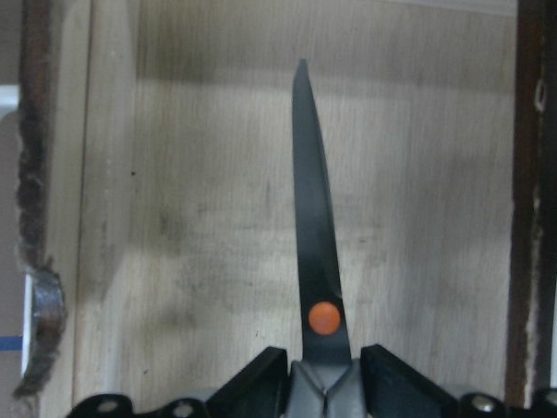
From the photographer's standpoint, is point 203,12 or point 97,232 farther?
point 203,12

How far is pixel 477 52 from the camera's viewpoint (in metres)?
0.22

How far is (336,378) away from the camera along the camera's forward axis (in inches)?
5.37

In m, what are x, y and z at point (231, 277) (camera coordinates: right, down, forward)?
(-0.023, 0.034, 0.213)

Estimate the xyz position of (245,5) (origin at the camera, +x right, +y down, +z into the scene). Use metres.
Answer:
(-0.016, -0.099, 0.207)

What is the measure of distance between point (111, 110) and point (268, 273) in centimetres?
10.4

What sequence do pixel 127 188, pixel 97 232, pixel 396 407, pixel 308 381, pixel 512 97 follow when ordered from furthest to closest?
pixel 512 97 → pixel 127 188 → pixel 97 232 → pixel 308 381 → pixel 396 407

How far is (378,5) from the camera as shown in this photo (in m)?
0.21

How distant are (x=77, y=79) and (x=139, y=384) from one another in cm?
14.3

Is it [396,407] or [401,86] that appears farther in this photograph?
[401,86]

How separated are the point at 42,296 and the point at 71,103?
6.7 cm

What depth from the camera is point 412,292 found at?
0.734 feet

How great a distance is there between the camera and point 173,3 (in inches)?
7.99

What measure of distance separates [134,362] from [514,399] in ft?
0.54

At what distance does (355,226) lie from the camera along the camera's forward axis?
0.715 feet

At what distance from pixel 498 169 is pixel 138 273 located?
19.3 centimetres

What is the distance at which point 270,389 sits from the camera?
0.12m

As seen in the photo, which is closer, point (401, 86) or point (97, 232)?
point (97, 232)

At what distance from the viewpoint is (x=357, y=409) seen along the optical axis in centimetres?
13.0

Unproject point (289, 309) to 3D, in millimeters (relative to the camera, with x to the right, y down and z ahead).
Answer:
(6, 51, 217)

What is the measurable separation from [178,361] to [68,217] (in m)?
0.10

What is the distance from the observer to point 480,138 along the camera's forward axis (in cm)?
22.4

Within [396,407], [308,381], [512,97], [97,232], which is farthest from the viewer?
[512,97]
